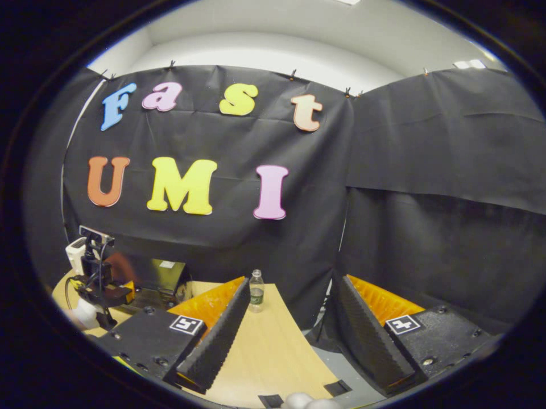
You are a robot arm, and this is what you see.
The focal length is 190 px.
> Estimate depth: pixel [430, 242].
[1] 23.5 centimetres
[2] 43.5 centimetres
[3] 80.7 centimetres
2
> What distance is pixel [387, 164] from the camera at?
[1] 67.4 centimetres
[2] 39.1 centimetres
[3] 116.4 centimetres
1
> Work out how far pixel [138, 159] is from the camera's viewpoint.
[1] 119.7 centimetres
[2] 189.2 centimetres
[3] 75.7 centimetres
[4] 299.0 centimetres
3
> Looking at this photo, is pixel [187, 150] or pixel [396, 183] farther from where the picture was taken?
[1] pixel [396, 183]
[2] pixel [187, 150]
2
